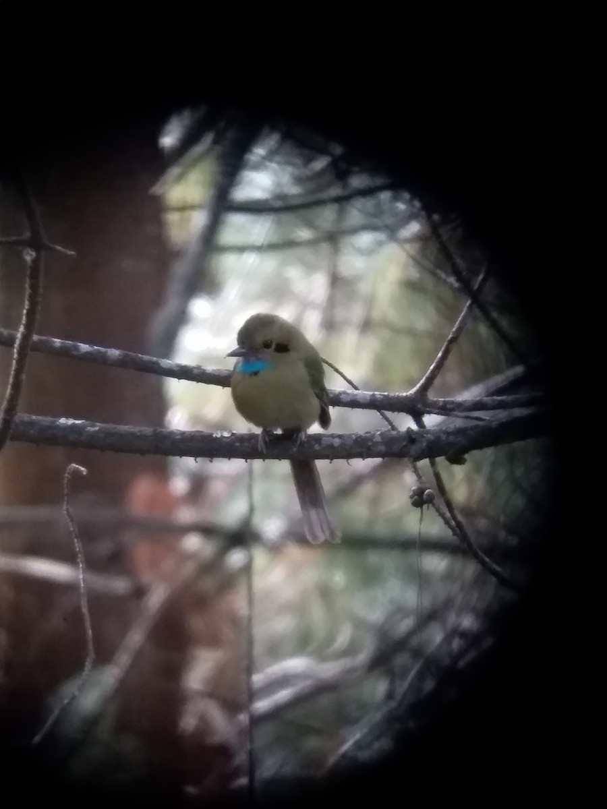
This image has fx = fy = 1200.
> Tell me the actual length of the thin twig at pixel <250, 640>. I need it in m. Leave out the unit.
0.358
> Give your best guess for how wide the thin twig at pixel <250, 640> is. I need it in m. Leave out the unit.
0.005
> Which object lies further away from the lens, the bare branch at pixel <278, 448> or the thin twig at pixel <250, 640>?
thin twig
